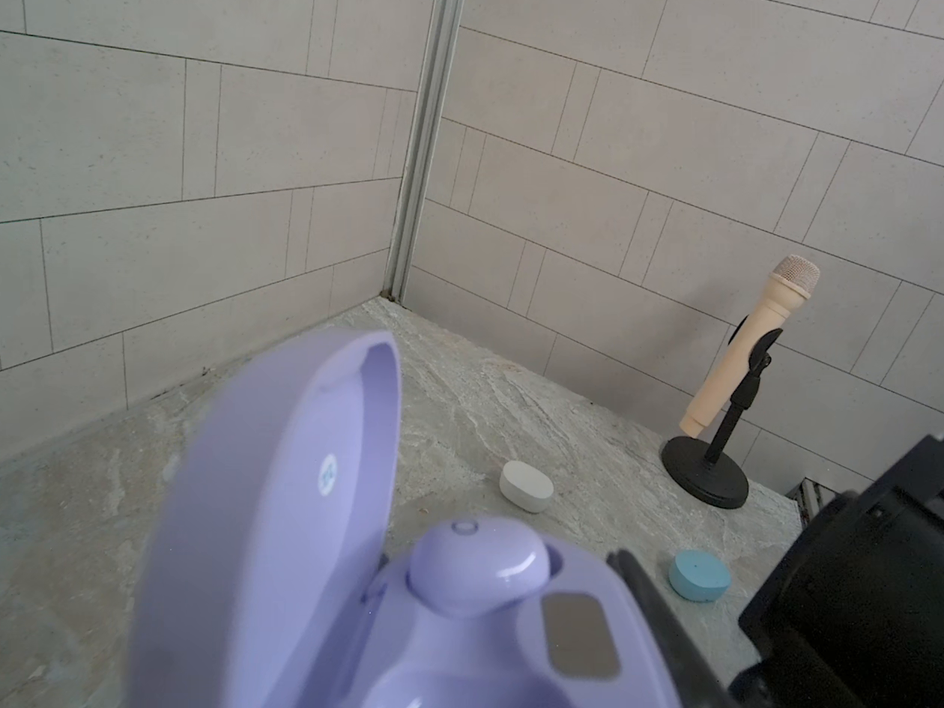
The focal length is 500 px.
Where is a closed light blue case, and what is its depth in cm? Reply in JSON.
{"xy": [700, 577], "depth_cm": 49.8}
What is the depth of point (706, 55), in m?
0.67
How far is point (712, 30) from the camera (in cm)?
65.8
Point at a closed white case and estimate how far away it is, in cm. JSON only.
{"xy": [526, 485], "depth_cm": 54.4}
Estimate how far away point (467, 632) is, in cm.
7.0
